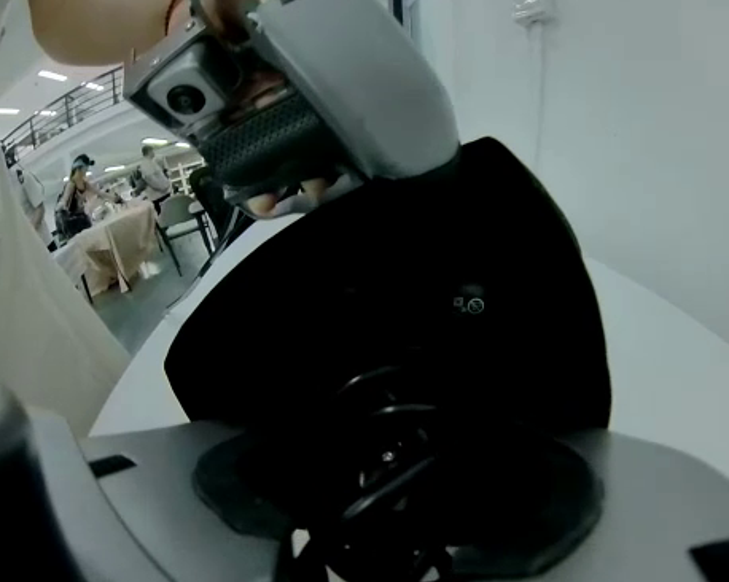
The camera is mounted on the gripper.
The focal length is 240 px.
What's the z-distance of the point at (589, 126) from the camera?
about 26.0 centimetres
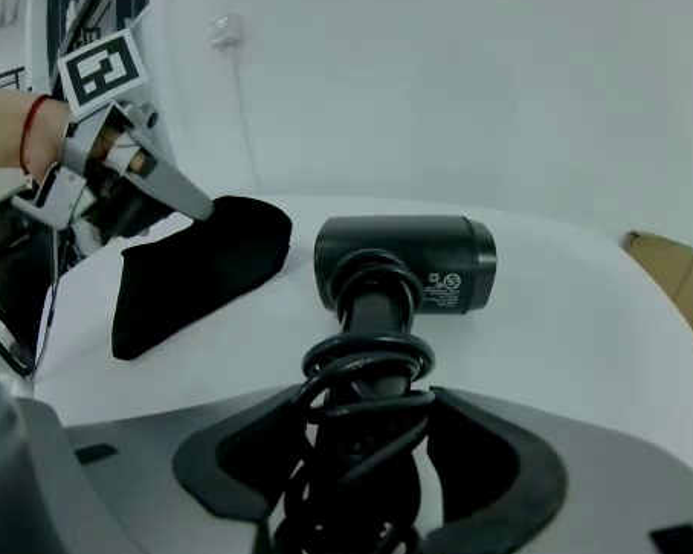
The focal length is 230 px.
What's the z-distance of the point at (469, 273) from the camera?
about 13.0 centimetres
